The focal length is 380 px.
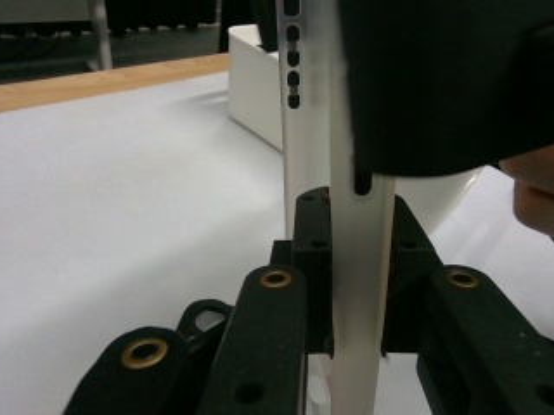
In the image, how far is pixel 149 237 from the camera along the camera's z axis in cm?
28.5

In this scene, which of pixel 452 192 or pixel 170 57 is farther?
pixel 170 57

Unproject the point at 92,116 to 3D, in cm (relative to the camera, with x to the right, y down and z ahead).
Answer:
(-18.4, -9.1, 39.5)

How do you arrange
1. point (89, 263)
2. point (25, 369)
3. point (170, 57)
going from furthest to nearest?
1. point (170, 57)
2. point (89, 263)
3. point (25, 369)

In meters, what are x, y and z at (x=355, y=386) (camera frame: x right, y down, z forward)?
(0.018, 0.040, 0.082)

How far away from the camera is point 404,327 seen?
7.5 cm

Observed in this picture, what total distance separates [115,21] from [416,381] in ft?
7.96

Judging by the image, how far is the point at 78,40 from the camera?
203.8 centimetres

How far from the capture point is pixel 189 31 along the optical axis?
2457mm

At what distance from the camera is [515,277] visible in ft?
1.03

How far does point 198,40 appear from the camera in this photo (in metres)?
2.37

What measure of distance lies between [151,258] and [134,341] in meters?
0.22

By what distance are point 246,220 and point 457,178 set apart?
0.565 ft

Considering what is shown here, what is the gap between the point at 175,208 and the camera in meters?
0.31

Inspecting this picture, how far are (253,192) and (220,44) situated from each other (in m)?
1.36

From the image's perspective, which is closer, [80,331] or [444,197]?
[80,331]

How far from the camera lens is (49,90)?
0.46 meters

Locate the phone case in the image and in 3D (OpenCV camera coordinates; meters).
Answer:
(360, 260), at (0.015, 0.010, 0.067)
